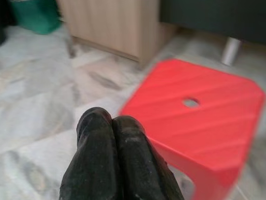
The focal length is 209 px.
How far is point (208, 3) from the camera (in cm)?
89.3
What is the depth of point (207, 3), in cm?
89.4
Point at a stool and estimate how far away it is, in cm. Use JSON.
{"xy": [204, 123], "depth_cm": 43.4}
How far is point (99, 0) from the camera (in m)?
1.048
